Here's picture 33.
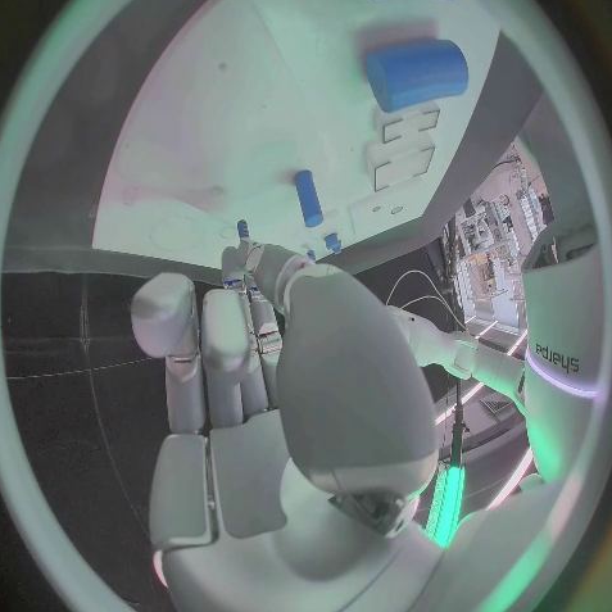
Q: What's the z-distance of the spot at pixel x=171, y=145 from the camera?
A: 7.2 cm.
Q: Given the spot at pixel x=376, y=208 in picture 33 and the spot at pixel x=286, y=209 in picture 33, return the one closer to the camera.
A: The spot at pixel x=286, y=209 in picture 33.
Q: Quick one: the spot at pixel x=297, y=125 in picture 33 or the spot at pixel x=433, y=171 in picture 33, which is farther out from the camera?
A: The spot at pixel x=433, y=171 in picture 33.
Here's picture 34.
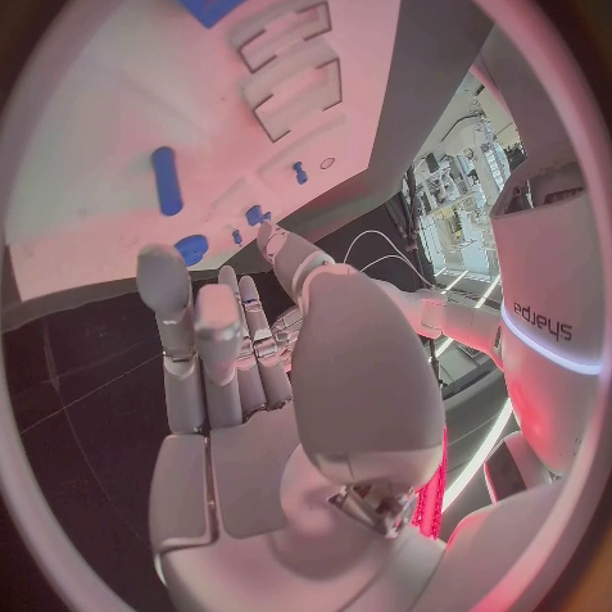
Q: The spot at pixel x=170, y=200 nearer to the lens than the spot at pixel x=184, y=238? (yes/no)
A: Yes.
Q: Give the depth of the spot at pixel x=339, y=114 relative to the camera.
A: 13.6 cm.
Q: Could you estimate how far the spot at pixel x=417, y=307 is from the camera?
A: 41.7 cm.
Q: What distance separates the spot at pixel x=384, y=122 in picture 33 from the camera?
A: 10.0 cm.
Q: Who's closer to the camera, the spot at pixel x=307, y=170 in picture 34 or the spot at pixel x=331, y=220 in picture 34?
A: The spot at pixel x=307, y=170 in picture 34.
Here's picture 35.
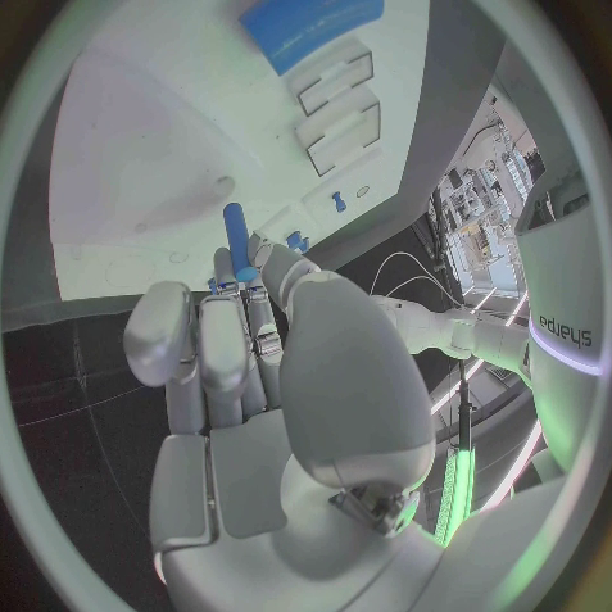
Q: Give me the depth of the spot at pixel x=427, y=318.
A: 36.1 cm.
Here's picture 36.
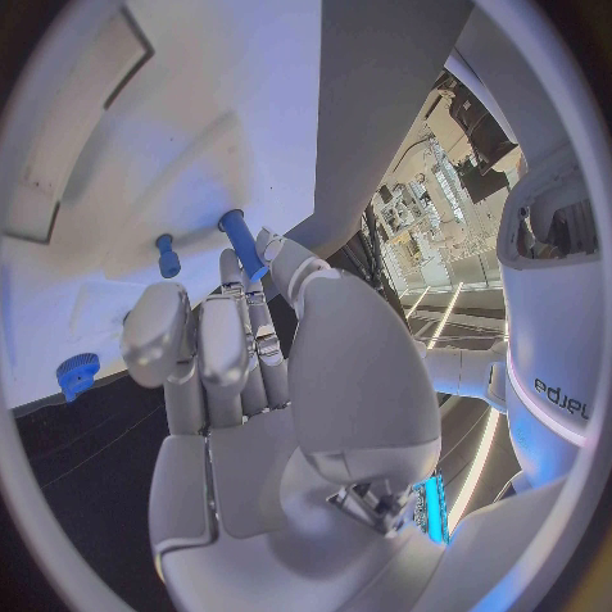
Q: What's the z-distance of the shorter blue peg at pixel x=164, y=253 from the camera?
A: 8.1 cm.
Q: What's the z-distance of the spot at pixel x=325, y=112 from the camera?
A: 8.7 cm.
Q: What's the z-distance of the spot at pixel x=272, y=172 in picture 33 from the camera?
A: 13.2 cm.
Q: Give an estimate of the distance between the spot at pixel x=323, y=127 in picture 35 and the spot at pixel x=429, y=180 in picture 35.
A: 34.3 cm.
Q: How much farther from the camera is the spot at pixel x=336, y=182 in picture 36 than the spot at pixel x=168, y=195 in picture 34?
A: 10.9 cm.
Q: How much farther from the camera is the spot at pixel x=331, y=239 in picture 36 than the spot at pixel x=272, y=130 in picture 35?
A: 31.5 cm.
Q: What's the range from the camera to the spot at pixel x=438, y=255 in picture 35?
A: 61.7 cm.
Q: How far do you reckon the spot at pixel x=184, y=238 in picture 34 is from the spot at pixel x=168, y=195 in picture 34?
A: 15.1 cm.
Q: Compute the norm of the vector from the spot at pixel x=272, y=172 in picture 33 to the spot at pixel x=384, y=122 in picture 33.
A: 10.1 cm.
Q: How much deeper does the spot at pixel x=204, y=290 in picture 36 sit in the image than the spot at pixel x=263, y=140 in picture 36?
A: 11.6 cm.
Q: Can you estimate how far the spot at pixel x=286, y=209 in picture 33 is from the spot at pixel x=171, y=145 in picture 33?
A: 13.5 cm.
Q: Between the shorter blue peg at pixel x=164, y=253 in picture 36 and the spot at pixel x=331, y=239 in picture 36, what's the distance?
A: 38.3 cm.
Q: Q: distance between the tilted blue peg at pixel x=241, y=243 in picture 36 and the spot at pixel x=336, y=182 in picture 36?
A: 13.8 cm.
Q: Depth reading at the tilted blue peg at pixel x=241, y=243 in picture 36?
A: 11.2 cm.
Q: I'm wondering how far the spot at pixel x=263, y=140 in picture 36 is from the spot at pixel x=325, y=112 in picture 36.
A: 4.6 cm.
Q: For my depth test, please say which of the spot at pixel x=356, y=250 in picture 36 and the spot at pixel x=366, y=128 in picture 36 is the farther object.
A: The spot at pixel x=356, y=250 in picture 36.
